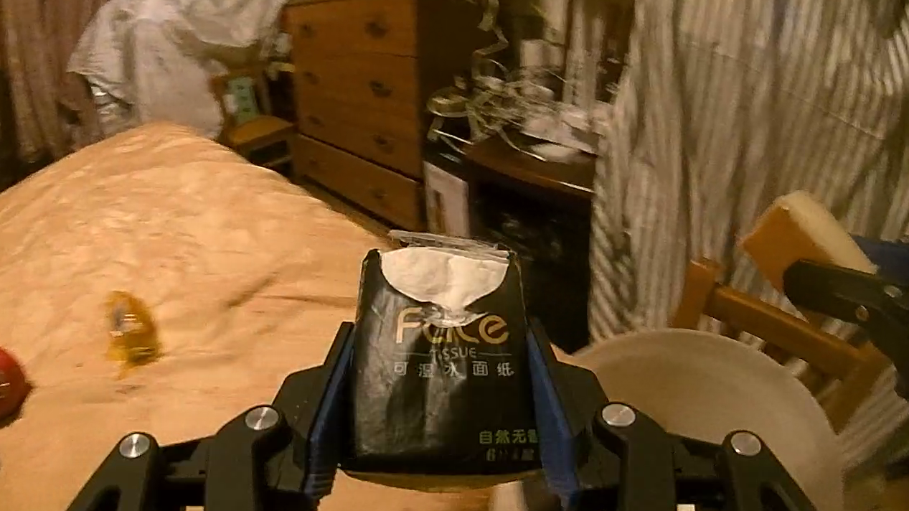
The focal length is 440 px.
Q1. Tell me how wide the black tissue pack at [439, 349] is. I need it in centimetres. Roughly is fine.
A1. About 4 cm

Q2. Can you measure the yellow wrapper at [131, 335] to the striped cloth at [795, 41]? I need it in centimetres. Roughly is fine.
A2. About 96 cm

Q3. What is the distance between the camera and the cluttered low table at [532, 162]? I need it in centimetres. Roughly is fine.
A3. About 98 cm

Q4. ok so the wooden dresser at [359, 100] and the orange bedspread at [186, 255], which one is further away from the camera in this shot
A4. The wooden dresser

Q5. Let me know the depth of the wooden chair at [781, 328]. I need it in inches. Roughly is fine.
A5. About 14 in

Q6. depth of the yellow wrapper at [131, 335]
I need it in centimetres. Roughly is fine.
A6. About 32 cm

